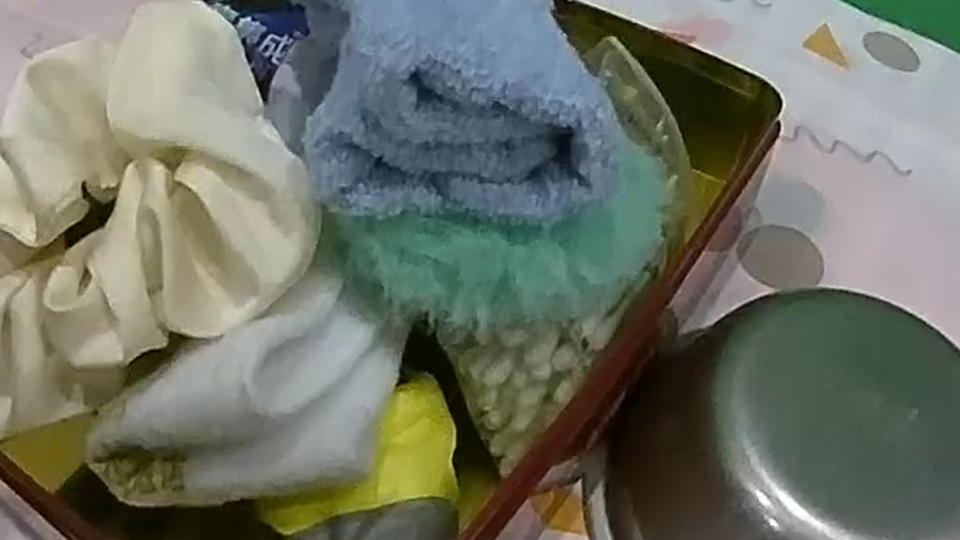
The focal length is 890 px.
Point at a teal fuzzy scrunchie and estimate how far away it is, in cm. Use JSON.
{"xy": [507, 256], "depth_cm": 17.2}
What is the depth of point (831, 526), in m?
0.174
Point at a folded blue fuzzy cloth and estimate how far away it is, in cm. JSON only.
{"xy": [436, 97], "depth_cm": 15.6}
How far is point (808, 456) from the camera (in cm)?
18.4
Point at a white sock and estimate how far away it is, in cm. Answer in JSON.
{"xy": [262, 408], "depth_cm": 16.4}
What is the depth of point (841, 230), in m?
0.291
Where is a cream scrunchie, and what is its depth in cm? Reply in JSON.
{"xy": [119, 228], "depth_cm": 17.3}
